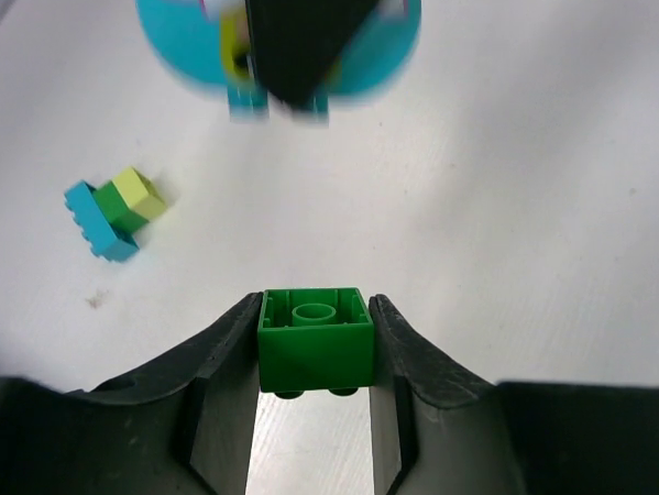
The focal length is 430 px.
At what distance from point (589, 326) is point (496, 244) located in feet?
0.27

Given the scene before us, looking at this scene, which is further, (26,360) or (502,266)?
(26,360)

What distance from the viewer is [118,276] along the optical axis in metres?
0.35

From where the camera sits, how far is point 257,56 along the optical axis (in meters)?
0.09

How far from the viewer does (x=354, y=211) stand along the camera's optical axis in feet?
1.10

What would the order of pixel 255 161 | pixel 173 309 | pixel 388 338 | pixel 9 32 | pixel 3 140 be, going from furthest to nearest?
pixel 9 32
pixel 3 140
pixel 255 161
pixel 173 309
pixel 388 338

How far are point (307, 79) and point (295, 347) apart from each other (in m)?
0.07

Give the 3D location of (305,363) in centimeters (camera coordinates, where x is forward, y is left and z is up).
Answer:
(11.4, 0.6, -3.1)

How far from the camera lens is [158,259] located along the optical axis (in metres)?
0.35

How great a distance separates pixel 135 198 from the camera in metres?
0.33

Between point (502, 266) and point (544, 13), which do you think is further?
point (544, 13)

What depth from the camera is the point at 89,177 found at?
1.229 feet

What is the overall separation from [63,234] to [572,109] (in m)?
0.43

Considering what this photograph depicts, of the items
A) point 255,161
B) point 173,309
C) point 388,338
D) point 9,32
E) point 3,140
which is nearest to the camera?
point 388,338

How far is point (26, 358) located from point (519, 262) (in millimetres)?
390

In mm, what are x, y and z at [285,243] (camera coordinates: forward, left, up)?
(337, 34, 3)

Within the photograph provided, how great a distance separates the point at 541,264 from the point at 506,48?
0.605ft

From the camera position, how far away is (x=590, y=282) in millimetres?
302

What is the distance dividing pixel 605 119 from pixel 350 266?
9.00 inches

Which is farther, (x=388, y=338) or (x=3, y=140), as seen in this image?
(x=3, y=140)

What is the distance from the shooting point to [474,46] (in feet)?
1.19

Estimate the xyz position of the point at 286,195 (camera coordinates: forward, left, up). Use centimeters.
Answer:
(34.8, 3.5, 4.2)

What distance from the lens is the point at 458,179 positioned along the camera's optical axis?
334 mm
